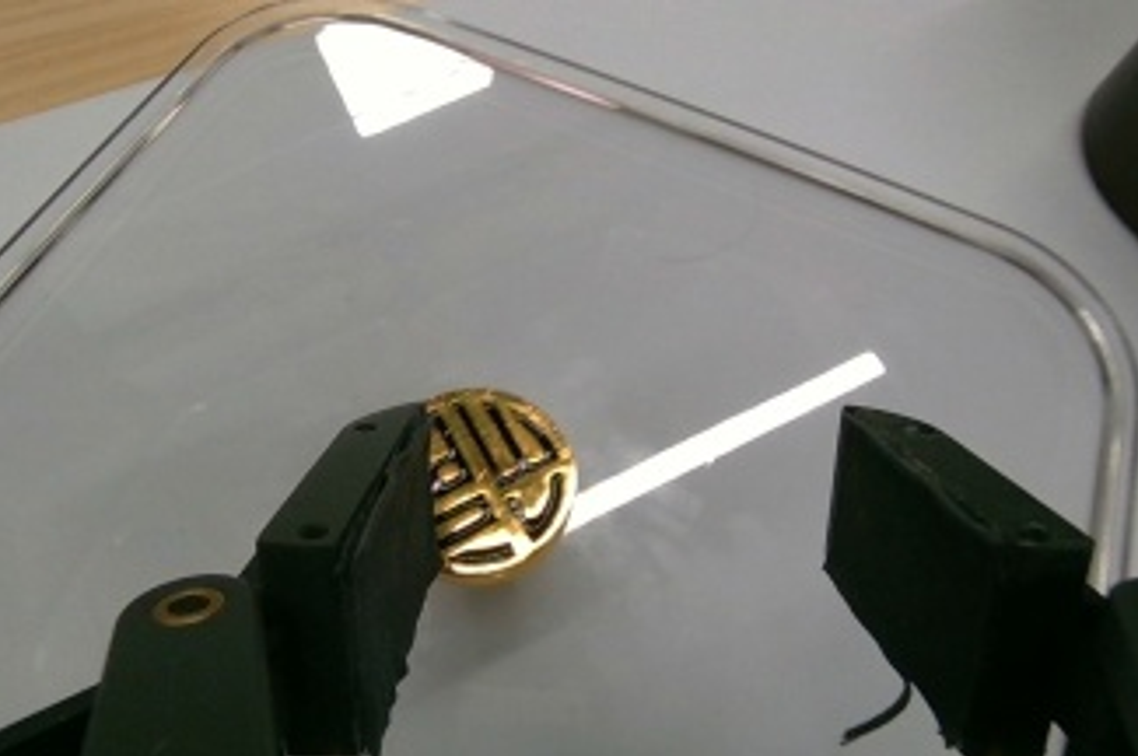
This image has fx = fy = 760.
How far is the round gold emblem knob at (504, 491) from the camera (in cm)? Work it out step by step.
Real span ≈ 3.2 cm
Endpoints: (496, 394), (512, 568)
Apparent span = √((512 − 496)² + (568 − 394)²) = 175 px
Depth = focal length × real span / apparent span = 760 × 3.2 / 175 = 13.9 cm
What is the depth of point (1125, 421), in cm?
17.8
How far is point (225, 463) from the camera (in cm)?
16.2
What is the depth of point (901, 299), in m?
0.188
